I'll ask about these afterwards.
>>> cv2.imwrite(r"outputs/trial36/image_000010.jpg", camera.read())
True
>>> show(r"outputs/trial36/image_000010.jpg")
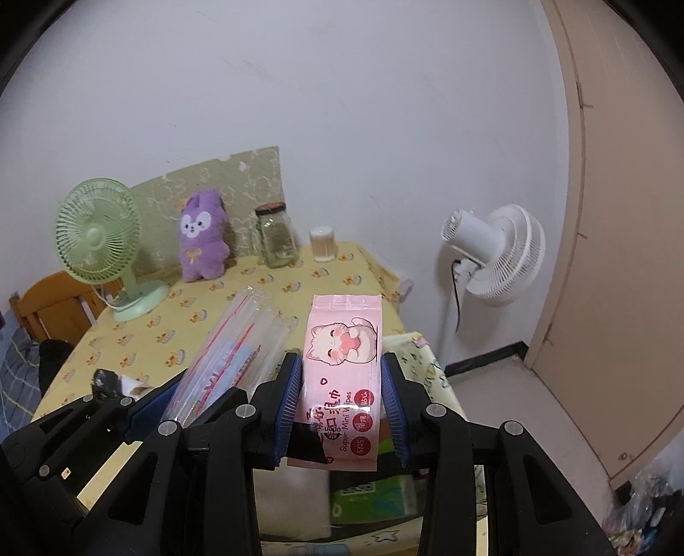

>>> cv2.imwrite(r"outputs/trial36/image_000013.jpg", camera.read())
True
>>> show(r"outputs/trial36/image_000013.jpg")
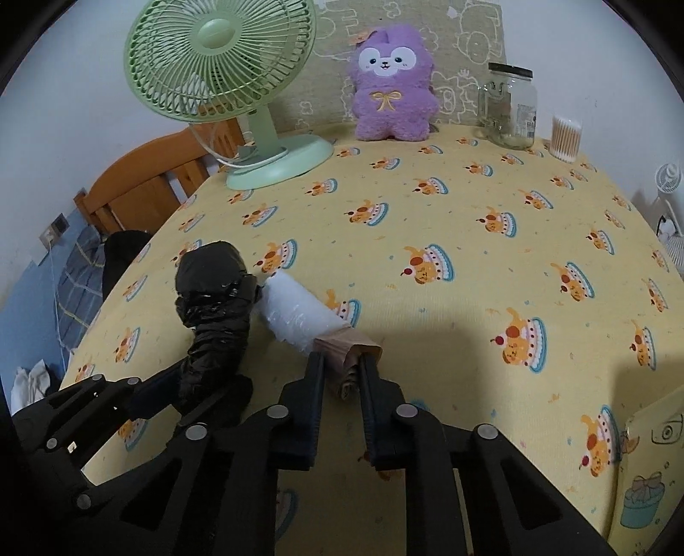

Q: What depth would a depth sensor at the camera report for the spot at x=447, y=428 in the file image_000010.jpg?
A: I'd say 3 inches.
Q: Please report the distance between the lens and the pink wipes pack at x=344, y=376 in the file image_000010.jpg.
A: 5 inches, roughly.
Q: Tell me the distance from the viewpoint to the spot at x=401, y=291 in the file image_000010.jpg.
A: Around 32 inches.
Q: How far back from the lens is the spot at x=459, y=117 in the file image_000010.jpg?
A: Roughly 22 inches.
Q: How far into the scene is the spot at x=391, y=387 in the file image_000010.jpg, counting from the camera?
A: Estimated at 4 inches.
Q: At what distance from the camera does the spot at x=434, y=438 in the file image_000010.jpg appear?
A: Roughly 3 inches.
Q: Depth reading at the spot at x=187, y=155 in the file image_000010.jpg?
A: Somewhere near 21 inches.
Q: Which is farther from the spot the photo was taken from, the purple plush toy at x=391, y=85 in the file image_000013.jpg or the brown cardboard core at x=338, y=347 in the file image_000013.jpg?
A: The purple plush toy is further away.
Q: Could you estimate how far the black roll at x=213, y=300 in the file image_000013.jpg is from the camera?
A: The depth is 5 inches.
